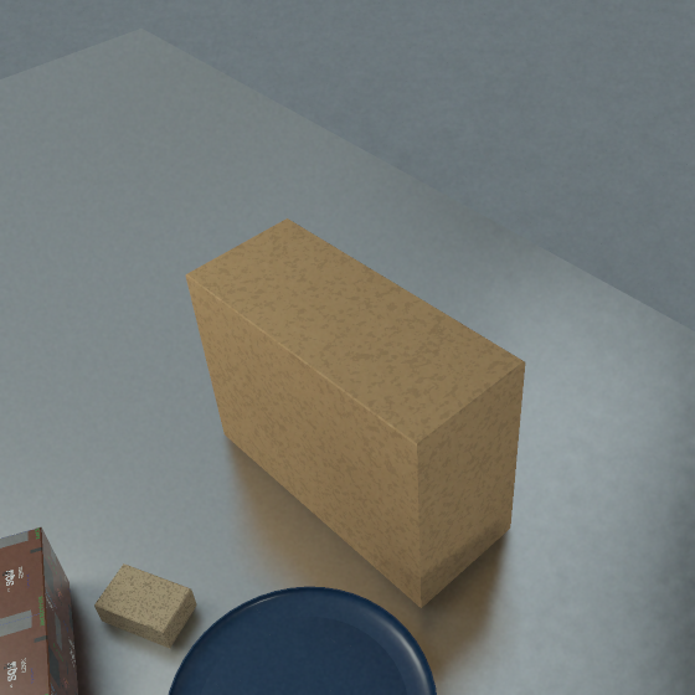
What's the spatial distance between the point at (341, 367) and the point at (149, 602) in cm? 19.4
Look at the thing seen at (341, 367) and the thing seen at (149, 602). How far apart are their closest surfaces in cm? 9.9
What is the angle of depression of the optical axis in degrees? 42
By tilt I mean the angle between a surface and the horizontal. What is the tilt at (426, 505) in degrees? 90
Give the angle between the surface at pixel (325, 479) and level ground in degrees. 90
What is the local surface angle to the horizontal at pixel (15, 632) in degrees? 0
